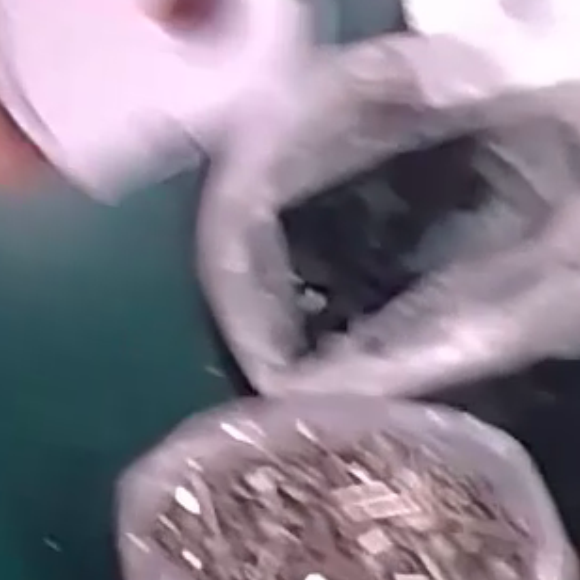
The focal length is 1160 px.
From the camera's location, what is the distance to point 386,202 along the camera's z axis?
0.50 m

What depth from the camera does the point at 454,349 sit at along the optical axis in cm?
42.6

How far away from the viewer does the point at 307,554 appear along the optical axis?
330 mm

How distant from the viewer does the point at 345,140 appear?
0.49m

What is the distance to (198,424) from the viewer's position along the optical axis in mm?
331

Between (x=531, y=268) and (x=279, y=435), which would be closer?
(x=279, y=435)

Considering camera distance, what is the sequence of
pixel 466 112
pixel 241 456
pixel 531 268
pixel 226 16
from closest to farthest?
pixel 226 16, pixel 241 456, pixel 531 268, pixel 466 112

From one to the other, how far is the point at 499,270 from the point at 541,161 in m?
0.10

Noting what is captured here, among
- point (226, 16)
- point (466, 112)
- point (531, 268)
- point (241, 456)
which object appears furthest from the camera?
point (466, 112)

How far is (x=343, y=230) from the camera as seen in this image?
0.48m

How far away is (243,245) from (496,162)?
0.12 metres

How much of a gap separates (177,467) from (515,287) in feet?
0.53

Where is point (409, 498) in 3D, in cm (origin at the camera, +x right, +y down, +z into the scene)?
(3.3, 5.9, 34.1)

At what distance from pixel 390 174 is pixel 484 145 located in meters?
0.04

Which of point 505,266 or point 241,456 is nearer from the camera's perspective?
point 241,456

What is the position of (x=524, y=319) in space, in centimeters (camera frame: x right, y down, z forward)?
(8.2, 1.0, 43.1)

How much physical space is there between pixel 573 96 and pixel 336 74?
0.331ft

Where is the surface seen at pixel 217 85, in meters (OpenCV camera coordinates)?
(-0.020, -0.055, 0.314)

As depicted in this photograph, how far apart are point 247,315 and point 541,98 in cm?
15.7

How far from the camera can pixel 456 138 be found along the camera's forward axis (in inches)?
19.60

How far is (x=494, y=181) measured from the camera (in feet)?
1.66

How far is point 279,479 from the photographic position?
13.28 inches
